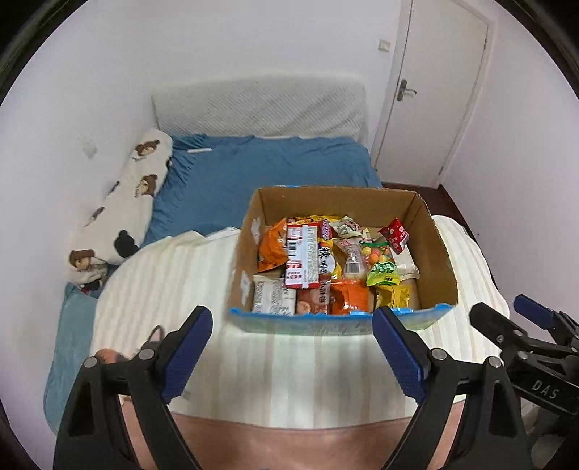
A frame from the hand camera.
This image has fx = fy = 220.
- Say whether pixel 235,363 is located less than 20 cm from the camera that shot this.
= no
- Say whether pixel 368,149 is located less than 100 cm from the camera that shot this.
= no
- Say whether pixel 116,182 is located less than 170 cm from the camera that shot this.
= yes
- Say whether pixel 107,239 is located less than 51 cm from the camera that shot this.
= no
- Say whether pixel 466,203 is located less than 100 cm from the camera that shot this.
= no
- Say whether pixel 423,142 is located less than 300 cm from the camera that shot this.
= yes
